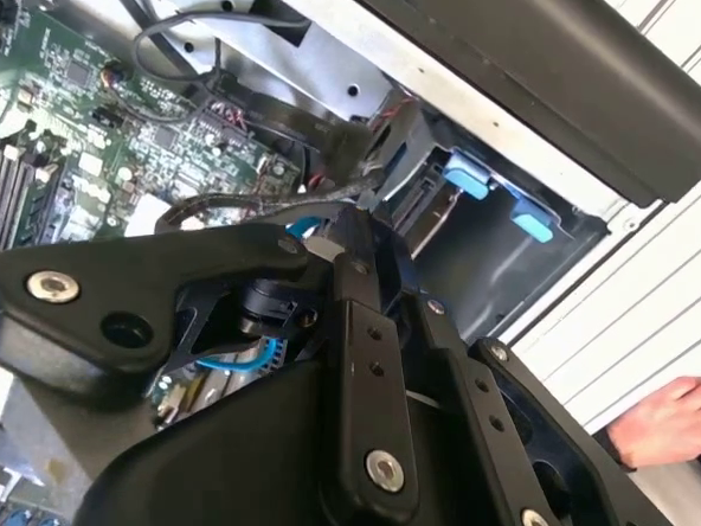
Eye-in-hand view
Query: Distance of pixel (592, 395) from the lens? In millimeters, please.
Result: 428 mm.
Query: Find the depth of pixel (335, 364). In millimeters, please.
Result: 86 mm or so.
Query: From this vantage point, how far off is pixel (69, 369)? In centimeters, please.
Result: That's 6.5 cm.
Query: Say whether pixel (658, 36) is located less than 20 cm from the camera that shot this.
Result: no
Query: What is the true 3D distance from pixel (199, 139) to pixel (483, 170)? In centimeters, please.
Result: approx 20.3 cm
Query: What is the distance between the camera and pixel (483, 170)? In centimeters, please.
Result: It's 16.7 cm away.
